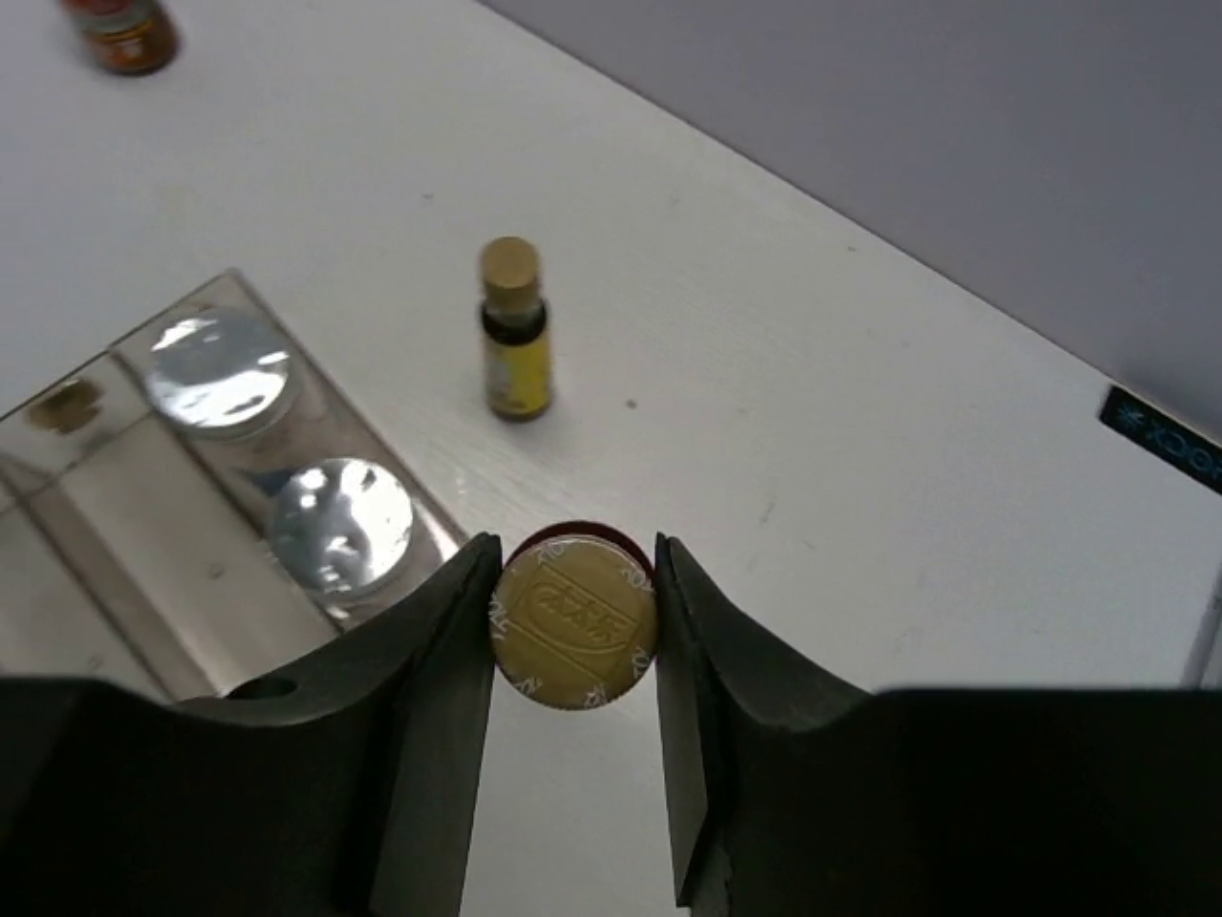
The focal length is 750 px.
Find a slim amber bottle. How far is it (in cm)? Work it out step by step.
Location: (516, 323)
Edges: (483, 331), (546, 327)
Size in pixels = sqrt((546 - 483)^2 + (331 - 327)^2) = 63 px
Real size: about 3.2 cm
Distance = focal length * real size / size in pixels = 750 * 3.2 / 63 = 38.1 cm
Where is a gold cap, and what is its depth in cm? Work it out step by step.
Location: (510, 268)
Edges: (509, 237), (509, 310)
Size in pixels = 310 - 237 = 73 px
Real size: about 3.3 cm
Distance = focal length * real size / size in pixels = 750 * 3.3 / 73 = 33.9 cm
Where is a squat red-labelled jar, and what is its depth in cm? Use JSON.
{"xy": [128, 37], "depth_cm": 50.4}
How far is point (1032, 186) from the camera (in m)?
0.456
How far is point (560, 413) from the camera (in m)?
0.485
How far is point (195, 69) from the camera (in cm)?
54.0
